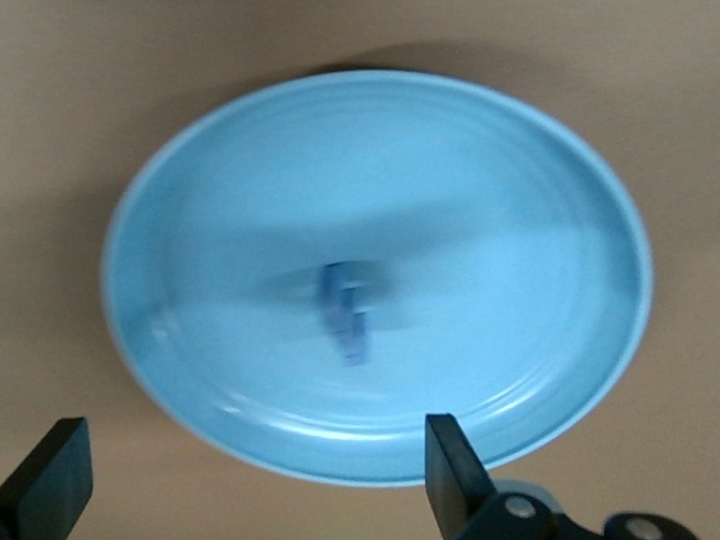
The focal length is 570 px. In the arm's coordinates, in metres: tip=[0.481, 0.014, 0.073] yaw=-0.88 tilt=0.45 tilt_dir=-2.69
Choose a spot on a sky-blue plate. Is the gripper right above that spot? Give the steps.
Sky-blue plate: at (530, 348)
Spot straight below the gripper: (288, 271)
Offset right in the image ~ 0.099 m
Offset up in the image ~ -0.031 m
Image right, in the arm's axes = (cos(yaw), sin(yaw)) = (cos(-0.88), sin(-0.88)) = (0.637, -0.771)
Image up, in the arm's axes = (-sin(yaw), cos(yaw)) = (0.771, 0.637)
Move = offset right * image right + offset up * image up = 0.099 * (0.637, -0.771) + (-0.031) * (0.771, 0.637) = (0.039, -0.096) m
Goal = tip + move = (0.481, 0.014) + (0.039, -0.096) = (0.520, -0.082) m
Length of the move = sqrt(0.039**2 + (-0.096)**2) = 0.104 m
Lined up (within 0.02 m)? 0.104 >= 0.02, so no
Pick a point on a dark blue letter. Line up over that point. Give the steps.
Dark blue letter: at (345, 305)
Spot straight below the gripper: (288, 271)
Offset right in the image ~ 0.023 m
Offset up in the image ~ -0.015 m
Image right, in the arm's axes = (cos(yaw), sin(yaw)) = (cos(-0.88), sin(-0.88)) = (0.637, -0.771)
Image up, in the arm's axes = (-sin(yaw), cos(yaw)) = (0.771, 0.637)
Move = offset right * image right + offset up * image up = 0.023 * (0.637, -0.771) + (-0.015) * (0.771, 0.637) = (0.003, -0.027) m
Goal = tip + move = (0.481, 0.014) + (0.003, -0.027) = (0.484, -0.013) m
Length of the move = sqrt(0.003**2 + (-0.027)**2) = 0.027 m
Lined up to begin with (within 0.02 m)? 0.027 >= 0.02, so no
